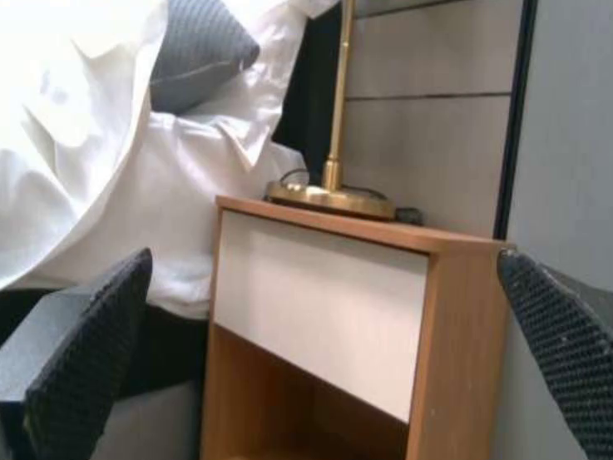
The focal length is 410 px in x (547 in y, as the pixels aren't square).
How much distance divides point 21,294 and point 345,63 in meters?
0.551

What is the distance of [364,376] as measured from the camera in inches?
19.92

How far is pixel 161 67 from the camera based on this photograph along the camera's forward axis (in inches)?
25.34

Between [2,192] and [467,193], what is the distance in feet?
2.286

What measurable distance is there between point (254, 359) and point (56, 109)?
0.486m

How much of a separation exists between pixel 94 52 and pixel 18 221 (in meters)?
0.158

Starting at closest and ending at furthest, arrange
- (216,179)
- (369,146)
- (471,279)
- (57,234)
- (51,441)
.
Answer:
1. (51,441)
2. (57,234)
3. (471,279)
4. (216,179)
5. (369,146)

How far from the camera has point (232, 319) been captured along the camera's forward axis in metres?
0.671

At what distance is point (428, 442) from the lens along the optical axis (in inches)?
19.91

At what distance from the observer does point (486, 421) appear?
0.707 meters

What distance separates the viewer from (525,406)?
0.694 meters

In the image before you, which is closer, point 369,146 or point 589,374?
point 589,374

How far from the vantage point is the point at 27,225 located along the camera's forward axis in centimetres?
40.9

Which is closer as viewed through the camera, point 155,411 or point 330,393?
point 155,411

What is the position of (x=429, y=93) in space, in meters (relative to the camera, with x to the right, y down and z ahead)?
(0.233, -0.195, 0.790)

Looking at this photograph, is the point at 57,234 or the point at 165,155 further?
the point at 165,155

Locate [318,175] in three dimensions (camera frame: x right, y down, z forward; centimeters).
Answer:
(2.5, -9.0, 90.5)

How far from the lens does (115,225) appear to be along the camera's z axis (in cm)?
54.0

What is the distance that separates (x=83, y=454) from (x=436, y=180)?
76.7cm

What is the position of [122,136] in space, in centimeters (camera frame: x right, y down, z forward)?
(-21.2, -8.0, 45.6)

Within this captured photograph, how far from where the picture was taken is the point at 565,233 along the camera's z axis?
65.4 centimetres

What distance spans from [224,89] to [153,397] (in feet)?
1.346

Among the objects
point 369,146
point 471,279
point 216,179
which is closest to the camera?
point 471,279
